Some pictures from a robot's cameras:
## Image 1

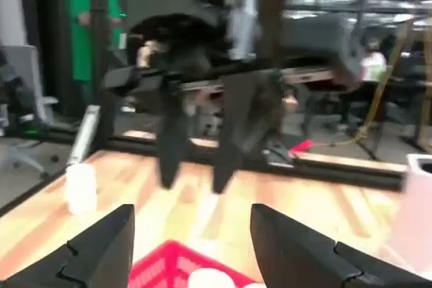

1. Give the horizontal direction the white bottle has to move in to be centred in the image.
Right.
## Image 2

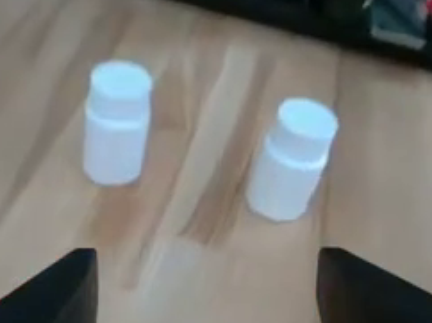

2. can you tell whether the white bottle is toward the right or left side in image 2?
Right.
